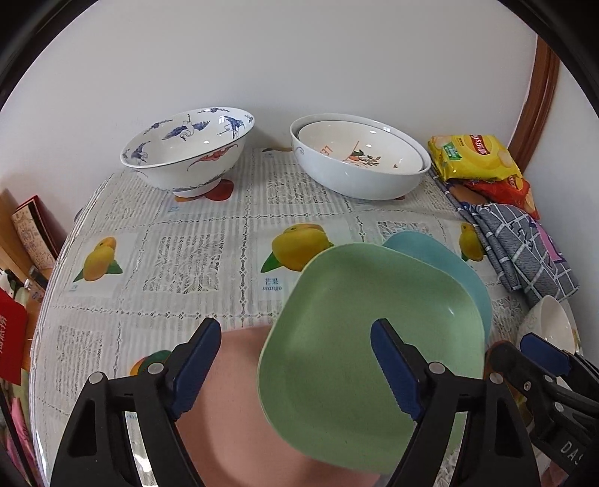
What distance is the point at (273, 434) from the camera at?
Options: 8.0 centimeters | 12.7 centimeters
12.7 centimeters
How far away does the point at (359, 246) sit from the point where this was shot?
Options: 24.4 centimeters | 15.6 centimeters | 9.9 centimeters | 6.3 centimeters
15.6 centimeters
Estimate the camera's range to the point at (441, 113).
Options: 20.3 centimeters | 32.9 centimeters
32.9 centimeters
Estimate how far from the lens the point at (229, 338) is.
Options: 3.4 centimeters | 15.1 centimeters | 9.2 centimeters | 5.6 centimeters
15.1 centimeters
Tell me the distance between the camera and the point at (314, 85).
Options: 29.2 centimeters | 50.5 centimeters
29.2 centimeters
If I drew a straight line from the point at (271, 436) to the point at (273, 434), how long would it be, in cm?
0.2 centimeters
